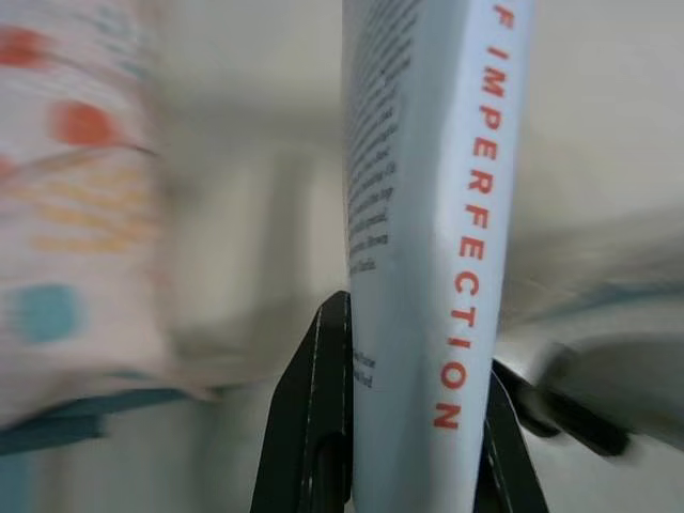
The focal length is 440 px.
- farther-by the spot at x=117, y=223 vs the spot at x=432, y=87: 348 mm
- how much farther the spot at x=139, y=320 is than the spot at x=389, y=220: 341 mm
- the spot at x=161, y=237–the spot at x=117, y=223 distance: 43 mm
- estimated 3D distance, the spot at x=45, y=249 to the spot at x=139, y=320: 98 mm
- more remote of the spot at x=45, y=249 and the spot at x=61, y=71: The spot at x=61, y=71
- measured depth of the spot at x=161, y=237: 441 mm
